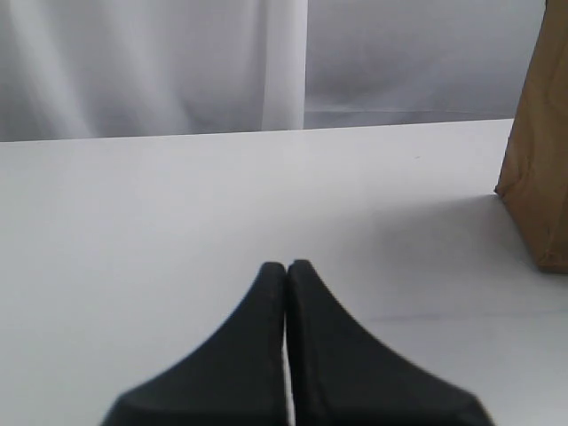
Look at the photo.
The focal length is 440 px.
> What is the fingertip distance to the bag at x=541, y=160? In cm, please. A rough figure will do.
Around 35 centimeters
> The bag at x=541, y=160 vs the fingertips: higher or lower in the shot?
Higher
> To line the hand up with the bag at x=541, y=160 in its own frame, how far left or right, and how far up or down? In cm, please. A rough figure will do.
22 centimeters right and 4 centimeters down
